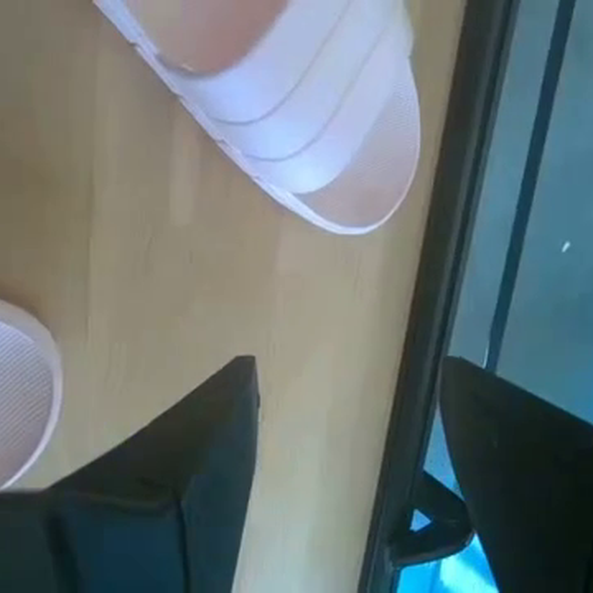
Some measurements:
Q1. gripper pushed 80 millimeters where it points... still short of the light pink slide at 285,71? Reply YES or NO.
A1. YES

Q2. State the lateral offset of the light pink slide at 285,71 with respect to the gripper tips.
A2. Around 11 millimeters to the left.

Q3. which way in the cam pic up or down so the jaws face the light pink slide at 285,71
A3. Looks like up.

